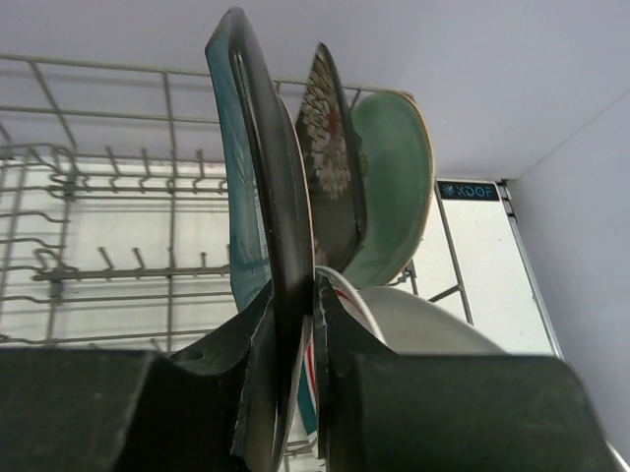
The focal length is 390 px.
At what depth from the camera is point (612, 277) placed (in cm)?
49.2

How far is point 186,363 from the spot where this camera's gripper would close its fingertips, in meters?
0.083

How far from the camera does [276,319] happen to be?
11.0 centimetres

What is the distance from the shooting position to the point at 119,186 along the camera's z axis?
45.7 centimetres

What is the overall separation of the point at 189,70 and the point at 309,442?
0.377 m

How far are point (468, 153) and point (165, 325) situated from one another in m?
0.470

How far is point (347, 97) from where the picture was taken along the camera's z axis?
42.3 centimetres

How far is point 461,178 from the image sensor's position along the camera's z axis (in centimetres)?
61.6

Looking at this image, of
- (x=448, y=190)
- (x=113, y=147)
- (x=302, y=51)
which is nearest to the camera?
(x=302, y=51)

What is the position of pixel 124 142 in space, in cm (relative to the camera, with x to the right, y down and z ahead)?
(-22.2, -11.6, 44.6)

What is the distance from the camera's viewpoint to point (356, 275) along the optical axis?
38.2 centimetres

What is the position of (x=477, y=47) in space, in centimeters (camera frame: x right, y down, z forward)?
(16.6, -19.8, 38.9)

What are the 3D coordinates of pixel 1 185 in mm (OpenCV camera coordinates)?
(-346, -62, 420)

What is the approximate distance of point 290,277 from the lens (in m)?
0.115

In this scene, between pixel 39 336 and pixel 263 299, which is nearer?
pixel 263 299

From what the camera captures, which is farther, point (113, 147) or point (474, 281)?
point (474, 281)

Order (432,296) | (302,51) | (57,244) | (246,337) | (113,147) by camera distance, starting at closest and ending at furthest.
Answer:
1. (246,337)
2. (302,51)
3. (57,244)
4. (113,147)
5. (432,296)

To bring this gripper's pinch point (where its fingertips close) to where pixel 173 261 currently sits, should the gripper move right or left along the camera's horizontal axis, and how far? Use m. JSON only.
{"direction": "left", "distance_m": 0.153}

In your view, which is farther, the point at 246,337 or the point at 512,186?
the point at 512,186

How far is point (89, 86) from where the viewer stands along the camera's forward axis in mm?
370

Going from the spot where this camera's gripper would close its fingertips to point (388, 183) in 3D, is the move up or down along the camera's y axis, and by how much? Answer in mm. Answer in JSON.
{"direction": "up", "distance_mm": 72}

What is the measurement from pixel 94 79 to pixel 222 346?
38.7 cm

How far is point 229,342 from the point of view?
82 millimetres

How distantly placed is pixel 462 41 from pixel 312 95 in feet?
0.527

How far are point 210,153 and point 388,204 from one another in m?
0.246

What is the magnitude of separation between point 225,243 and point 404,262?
0.227 meters

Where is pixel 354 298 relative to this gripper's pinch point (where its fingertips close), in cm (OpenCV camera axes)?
(3.3, 2.2, 11.4)
